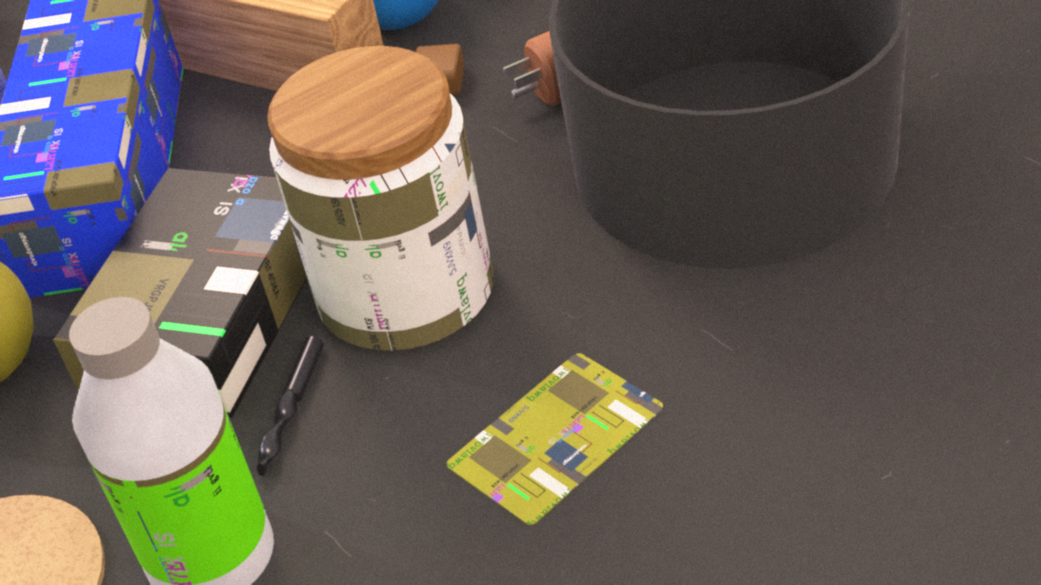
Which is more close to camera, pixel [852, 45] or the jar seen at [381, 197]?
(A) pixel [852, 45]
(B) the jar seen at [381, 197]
B
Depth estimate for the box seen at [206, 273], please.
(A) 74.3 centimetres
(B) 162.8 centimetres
A
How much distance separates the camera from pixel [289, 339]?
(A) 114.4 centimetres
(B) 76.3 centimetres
B
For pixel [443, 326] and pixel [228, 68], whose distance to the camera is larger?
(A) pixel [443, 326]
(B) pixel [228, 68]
B
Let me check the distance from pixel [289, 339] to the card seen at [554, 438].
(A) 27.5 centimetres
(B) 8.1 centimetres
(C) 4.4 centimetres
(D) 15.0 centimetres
D
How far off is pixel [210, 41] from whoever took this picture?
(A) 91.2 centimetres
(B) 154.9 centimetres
A
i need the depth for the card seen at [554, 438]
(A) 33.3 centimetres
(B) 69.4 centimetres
B
